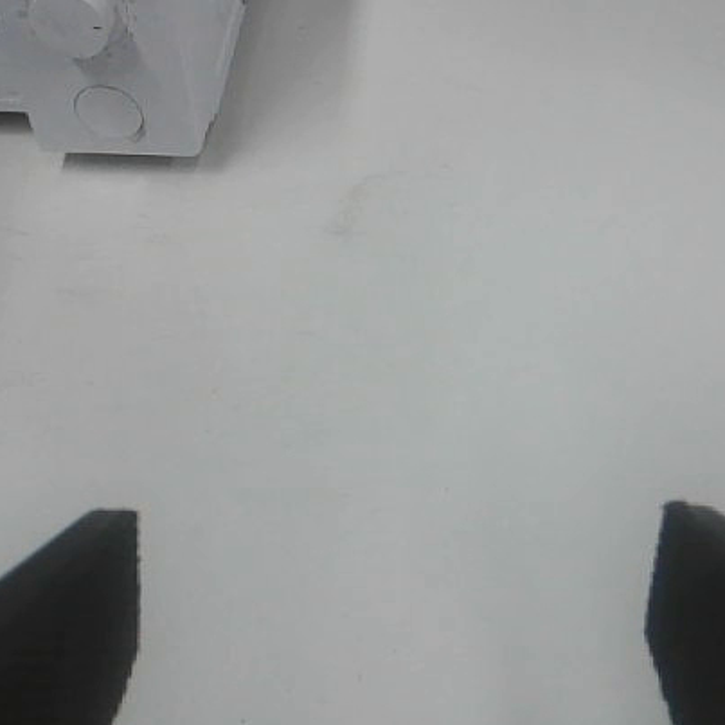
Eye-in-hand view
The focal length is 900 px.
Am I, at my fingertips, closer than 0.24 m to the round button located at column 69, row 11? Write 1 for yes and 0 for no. 0
